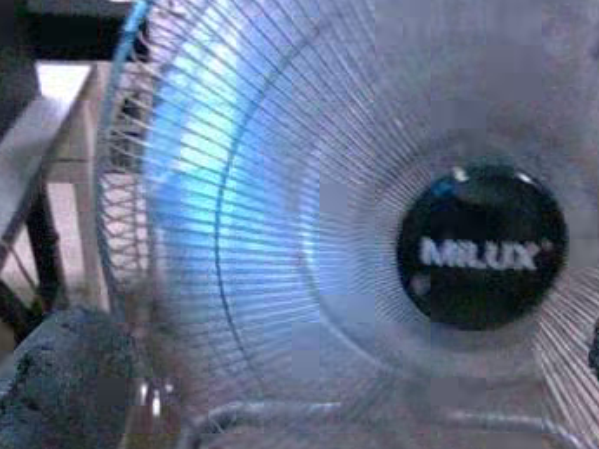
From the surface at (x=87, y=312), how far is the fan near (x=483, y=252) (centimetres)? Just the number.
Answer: 26.7
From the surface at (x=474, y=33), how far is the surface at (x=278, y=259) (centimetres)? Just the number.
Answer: 14.6
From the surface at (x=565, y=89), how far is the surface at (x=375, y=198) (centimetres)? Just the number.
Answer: 10.1
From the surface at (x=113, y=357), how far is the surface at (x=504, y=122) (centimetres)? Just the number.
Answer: 27.6
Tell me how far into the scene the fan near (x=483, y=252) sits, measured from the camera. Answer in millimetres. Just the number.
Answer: 333
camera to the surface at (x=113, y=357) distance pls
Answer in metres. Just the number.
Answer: 0.091
